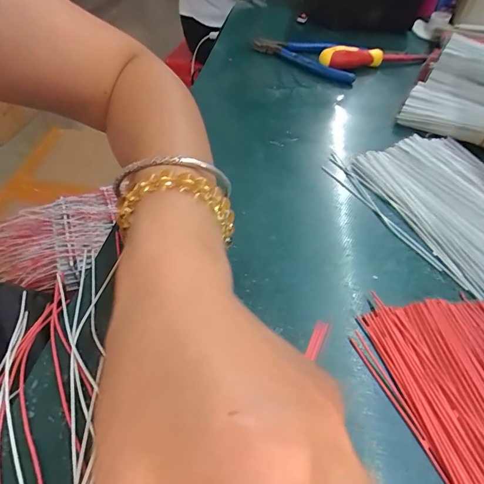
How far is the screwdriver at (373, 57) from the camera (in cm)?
39.7
